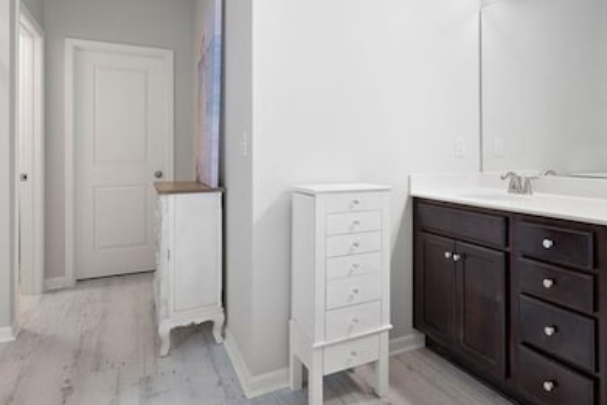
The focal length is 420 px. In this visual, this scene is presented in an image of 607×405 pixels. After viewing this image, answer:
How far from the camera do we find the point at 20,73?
3.50 metres

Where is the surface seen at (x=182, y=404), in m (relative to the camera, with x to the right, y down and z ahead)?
(-0.51, 0.88, 2.05)

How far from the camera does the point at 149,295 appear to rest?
3.64 meters

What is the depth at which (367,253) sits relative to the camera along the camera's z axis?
6.22 ft

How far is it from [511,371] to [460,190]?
1.03m

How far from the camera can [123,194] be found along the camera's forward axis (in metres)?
4.11

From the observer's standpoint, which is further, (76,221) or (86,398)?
(76,221)

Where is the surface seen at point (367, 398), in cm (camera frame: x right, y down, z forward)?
(31, 88, 198)

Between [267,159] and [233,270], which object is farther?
[233,270]

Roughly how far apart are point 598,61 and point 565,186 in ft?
2.16

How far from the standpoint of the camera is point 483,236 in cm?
181

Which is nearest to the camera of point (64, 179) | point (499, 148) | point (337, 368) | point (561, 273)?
point (561, 273)

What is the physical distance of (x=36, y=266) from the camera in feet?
12.0

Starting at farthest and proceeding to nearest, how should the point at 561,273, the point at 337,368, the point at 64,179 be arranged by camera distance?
the point at 64,179 → the point at 337,368 → the point at 561,273

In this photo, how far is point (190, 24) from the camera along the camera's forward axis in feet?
13.5

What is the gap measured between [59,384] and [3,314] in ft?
2.85

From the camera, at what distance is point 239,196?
7.32 feet

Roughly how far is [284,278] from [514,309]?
105cm

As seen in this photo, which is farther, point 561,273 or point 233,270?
point 233,270

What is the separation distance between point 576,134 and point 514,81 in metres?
0.49

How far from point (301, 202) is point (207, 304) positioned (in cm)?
108

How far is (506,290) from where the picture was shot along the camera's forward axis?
1.72 metres

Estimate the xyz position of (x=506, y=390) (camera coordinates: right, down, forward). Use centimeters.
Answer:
(91, 83, 182)
